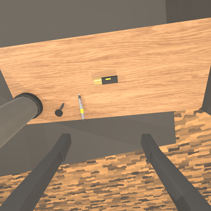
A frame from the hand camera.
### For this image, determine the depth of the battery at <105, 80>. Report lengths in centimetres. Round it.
35 centimetres

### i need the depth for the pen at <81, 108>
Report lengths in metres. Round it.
0.40 metres

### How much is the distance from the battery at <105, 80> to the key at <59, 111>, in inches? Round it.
8 inches

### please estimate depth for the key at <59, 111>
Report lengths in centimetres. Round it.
42 centimetres

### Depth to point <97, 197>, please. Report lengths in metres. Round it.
2.07 metres

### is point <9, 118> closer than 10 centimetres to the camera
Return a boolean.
false

